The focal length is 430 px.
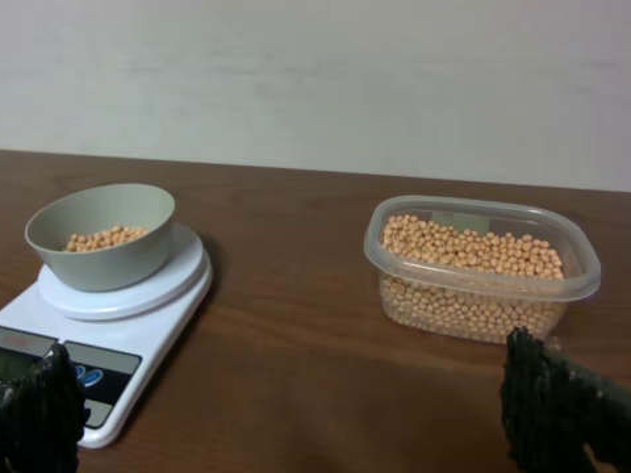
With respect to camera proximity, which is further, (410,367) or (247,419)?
(410,367)

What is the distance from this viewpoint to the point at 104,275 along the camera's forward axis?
0.31m

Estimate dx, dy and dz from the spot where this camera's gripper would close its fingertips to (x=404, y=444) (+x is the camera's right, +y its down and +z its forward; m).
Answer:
(0.062, 0.094, 0.173)

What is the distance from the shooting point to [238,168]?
64.4 centimetres

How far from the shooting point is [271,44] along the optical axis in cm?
55.9

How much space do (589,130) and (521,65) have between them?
119 mm

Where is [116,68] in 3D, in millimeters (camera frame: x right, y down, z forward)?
(-301, -253, 617)

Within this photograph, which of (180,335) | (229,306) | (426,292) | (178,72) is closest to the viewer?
(426,292)

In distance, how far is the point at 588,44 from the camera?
50.0cm

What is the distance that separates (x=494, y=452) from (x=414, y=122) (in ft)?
1.38

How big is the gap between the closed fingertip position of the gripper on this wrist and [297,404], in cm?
21.2

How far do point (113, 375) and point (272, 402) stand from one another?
0.11m

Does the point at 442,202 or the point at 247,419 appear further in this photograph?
the point at 442,202

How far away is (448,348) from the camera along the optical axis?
337mm

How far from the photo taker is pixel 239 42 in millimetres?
567

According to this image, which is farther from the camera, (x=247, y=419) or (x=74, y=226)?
(x=74, y=226)

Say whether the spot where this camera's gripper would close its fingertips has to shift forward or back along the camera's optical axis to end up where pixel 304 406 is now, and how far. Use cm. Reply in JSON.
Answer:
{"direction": "forward", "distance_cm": 19.5}

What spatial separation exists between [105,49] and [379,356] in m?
0.58

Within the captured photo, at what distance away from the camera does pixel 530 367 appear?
0.09 meters

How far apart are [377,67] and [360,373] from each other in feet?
1.31

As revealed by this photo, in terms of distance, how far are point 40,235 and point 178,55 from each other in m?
0.36

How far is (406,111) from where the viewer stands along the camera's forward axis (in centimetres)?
57.2

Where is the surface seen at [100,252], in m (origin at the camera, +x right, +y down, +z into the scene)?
(-0.156, 0.012, 0.297)

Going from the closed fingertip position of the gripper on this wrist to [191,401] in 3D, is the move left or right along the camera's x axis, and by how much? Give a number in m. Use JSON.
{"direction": "left", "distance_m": 0.079}

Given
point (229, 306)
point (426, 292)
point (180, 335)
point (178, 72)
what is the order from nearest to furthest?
point (426, 292), point (180, 335), point (229, 306), point (178, 72)

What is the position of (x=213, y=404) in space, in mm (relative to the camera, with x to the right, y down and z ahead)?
(-71, 116, 289)

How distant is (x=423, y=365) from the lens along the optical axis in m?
0.32
